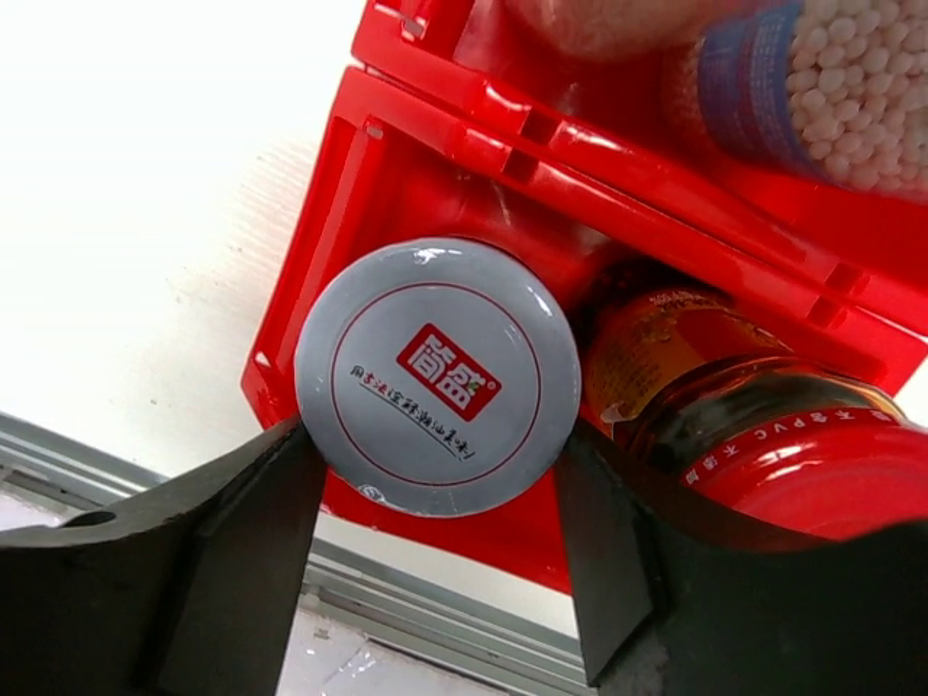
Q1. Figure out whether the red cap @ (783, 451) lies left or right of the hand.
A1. right

